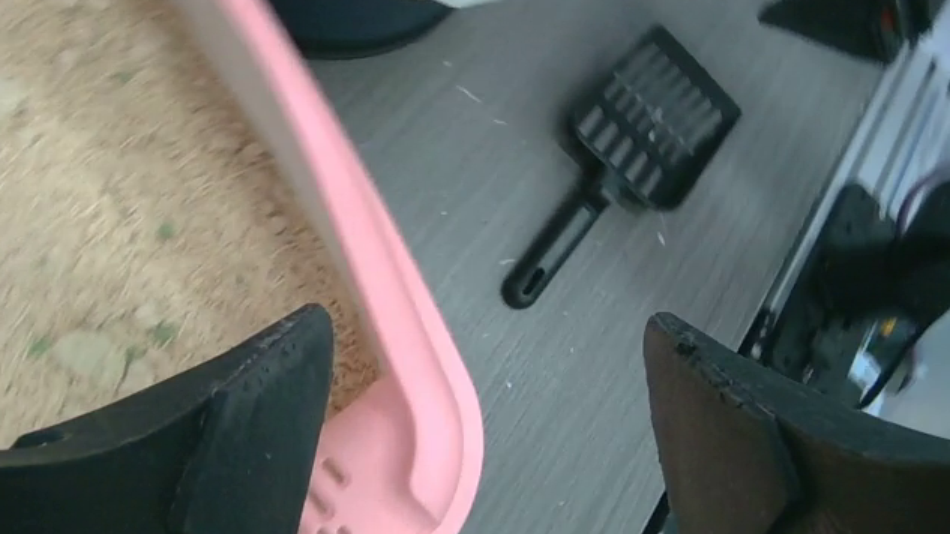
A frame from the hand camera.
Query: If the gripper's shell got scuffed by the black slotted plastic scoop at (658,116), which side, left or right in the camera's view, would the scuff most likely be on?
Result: Right
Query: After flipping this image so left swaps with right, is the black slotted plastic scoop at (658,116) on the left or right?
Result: Left
